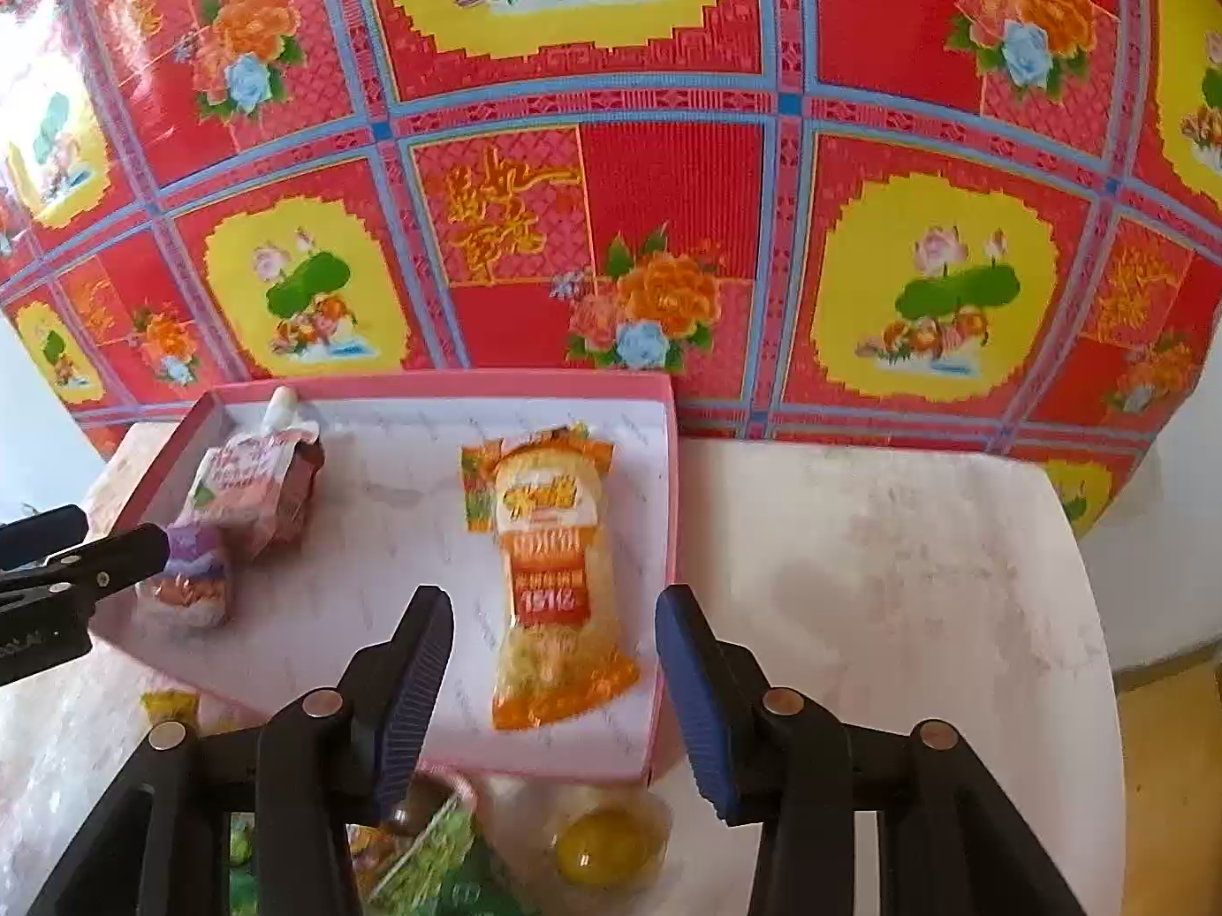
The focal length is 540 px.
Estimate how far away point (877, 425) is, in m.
0.231
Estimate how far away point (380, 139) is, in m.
0.174
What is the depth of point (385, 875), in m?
0.120
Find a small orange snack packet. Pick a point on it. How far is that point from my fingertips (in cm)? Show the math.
Where the fingertips would meet: pixel (562, 607), depth ≈ 12.9 cm
Small orange snack packet: pixel (538, 489), depth ≈ 19.0 cm
Forward = object depth - fingertip depth = 19.0 - 12.9 = 6.1 cm
Right of the fingertips ≈ -0.8 cm
Down from the fingertips ≈ -2.5 cm
Distance = √(forward² + right² + down²) = √(6.1² + (-0.8)² + (-2.5)²) = 6.6 cm
